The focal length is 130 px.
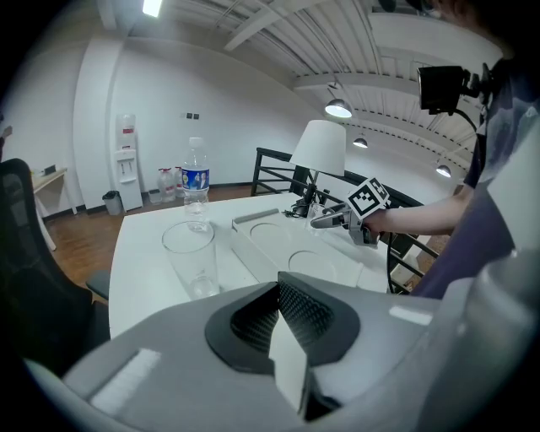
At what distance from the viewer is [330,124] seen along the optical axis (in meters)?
0.34

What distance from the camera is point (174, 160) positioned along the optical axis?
171.2 centimetres

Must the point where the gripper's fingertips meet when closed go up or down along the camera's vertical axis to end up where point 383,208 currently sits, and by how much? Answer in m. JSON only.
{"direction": "up", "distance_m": 0.063}

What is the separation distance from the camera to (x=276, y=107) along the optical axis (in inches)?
90.01

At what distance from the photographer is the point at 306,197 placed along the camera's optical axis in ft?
1.70

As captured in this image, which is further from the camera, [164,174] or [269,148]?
[269,148]

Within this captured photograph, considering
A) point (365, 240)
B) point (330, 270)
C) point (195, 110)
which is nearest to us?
point (330, 270)

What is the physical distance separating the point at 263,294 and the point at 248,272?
0.565 ft

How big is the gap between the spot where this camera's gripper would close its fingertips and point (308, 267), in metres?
0.10

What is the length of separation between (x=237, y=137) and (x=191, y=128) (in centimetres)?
85.4

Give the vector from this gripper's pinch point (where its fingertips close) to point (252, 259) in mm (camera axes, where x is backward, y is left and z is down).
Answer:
(-112, 46, 31)

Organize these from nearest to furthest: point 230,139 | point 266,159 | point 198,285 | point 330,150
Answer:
1. point 198,285
2. point 330,150
3. point 230,139
4. point 266,159

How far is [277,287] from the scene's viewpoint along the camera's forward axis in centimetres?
9.8

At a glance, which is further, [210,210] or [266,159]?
[266,159]

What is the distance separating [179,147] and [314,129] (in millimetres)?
2271

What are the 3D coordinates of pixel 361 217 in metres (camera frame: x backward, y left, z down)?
(-0.250, -0.194, 0.009)

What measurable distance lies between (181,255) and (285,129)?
3303 millimetres

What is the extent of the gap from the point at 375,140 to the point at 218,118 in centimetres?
410.9

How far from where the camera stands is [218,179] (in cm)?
238.4

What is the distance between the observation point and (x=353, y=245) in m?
0.40

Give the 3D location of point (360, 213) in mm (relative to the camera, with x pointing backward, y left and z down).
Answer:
(-250, -192, 2)

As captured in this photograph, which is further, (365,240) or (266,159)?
(266,159)

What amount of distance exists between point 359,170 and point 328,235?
156.04 inches

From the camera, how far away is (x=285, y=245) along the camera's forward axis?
0.755ft

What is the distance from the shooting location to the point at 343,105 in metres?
1.46

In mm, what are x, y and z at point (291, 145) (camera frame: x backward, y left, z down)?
(-3023, -452, -1735)

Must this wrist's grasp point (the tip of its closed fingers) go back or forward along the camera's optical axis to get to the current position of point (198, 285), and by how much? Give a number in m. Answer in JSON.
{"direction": "forward", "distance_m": 0.020}
